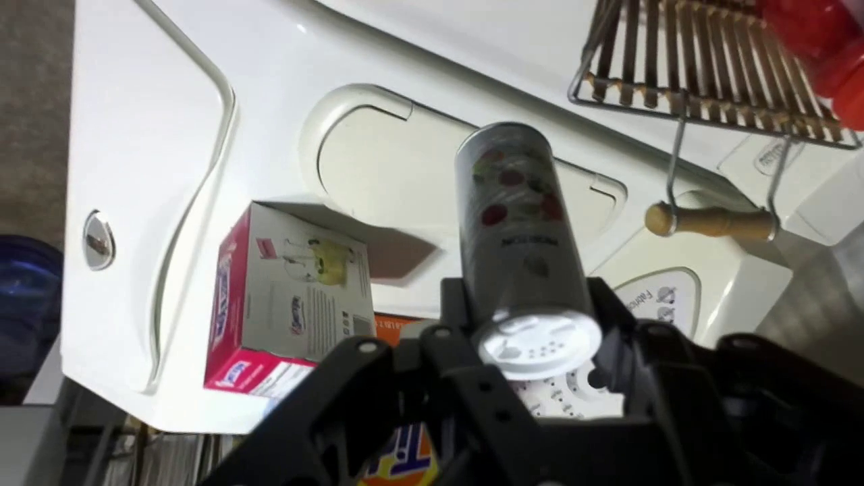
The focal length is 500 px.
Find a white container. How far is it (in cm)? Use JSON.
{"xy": [516, 217], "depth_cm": 16.1}
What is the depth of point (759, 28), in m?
0.361
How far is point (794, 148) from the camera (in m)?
0.436
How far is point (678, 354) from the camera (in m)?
0.115
